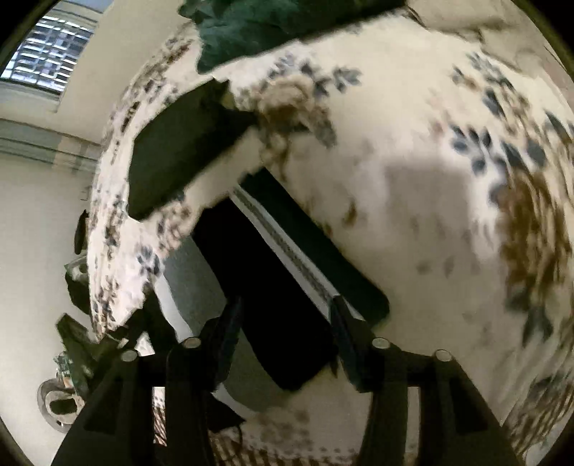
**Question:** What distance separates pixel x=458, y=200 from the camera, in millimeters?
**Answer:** 159

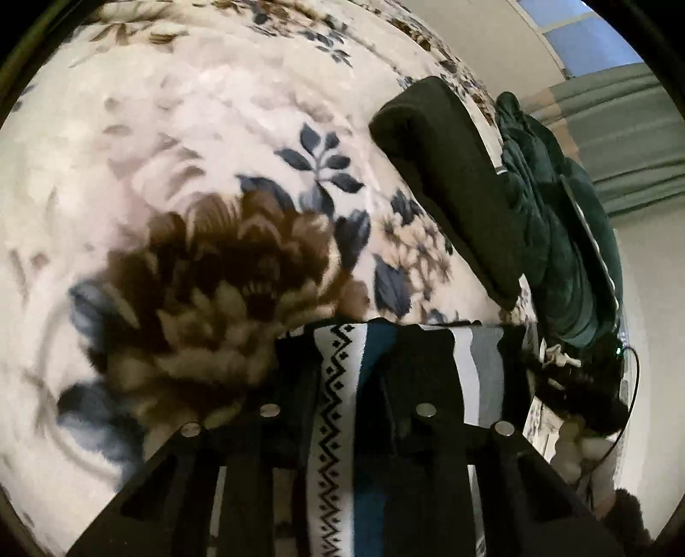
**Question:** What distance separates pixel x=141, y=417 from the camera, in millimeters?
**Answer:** 94

